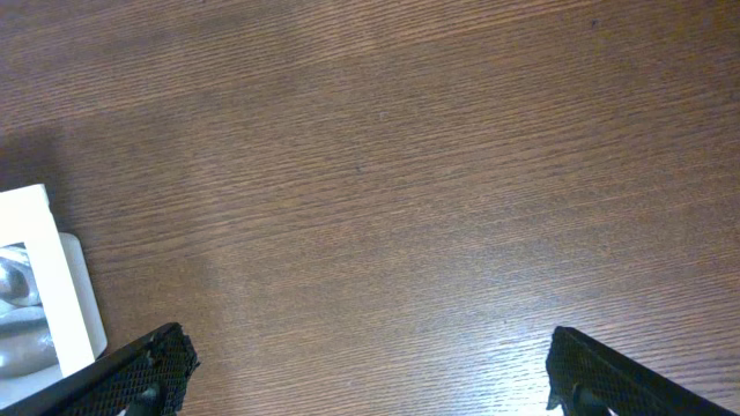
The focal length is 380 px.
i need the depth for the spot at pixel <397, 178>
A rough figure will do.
Around 25 centimetres.
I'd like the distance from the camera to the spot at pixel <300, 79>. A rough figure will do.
26 centimetres, roughly.
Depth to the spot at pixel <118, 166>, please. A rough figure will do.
The spot at pixel <118, 166> sits about 27 centimetres away.
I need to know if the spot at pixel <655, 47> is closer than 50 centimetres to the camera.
Yep
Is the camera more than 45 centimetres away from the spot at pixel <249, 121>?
Nope
